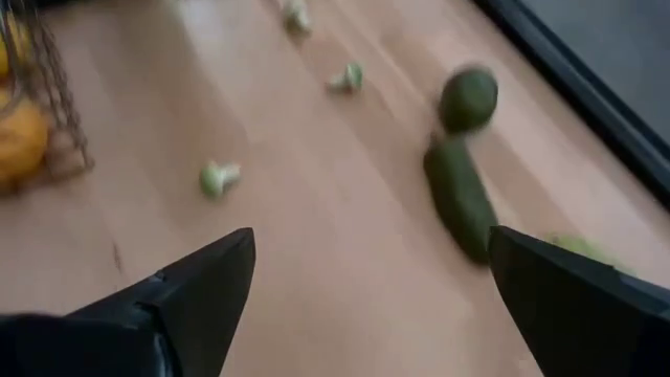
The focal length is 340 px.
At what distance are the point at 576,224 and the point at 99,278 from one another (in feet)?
1.46

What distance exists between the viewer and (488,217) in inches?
12.23

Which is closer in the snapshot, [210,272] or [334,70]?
[210,272]

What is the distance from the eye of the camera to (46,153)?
30.4 centimetres

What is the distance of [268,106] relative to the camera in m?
0.35

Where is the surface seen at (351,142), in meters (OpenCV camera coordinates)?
(0.018, -0.046, 0.348)

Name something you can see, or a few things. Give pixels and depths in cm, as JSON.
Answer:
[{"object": "cucumber", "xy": [460, 199], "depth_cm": 31.2}]

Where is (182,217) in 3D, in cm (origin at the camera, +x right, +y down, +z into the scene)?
(-13.5, 2.6, 30.1)

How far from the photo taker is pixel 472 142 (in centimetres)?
36.4

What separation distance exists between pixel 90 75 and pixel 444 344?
0.42 meters

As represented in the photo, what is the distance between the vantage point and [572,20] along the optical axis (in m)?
0.52

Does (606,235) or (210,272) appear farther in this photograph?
(606,235)

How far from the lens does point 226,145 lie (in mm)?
331

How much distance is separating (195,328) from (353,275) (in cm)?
23.7

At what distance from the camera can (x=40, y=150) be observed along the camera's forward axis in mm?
283

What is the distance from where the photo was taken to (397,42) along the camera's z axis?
403mm

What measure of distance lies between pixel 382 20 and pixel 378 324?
1.130ft
